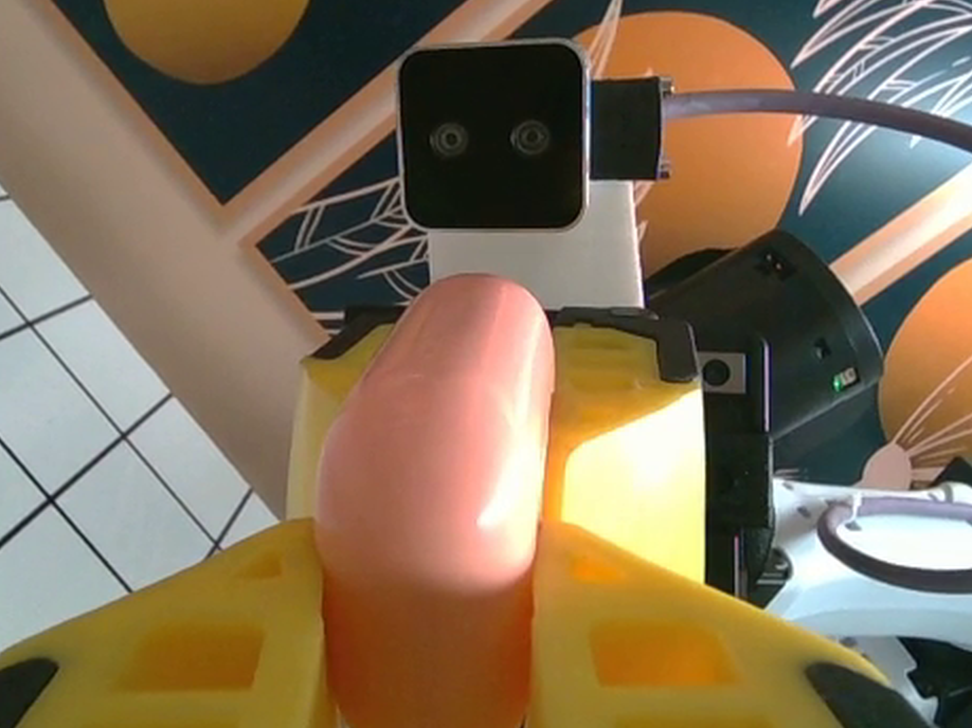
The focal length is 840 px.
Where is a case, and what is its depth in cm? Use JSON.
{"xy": [435, 496], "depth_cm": 7.2}
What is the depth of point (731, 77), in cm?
65.8
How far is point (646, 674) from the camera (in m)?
0.069
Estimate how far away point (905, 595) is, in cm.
34.0
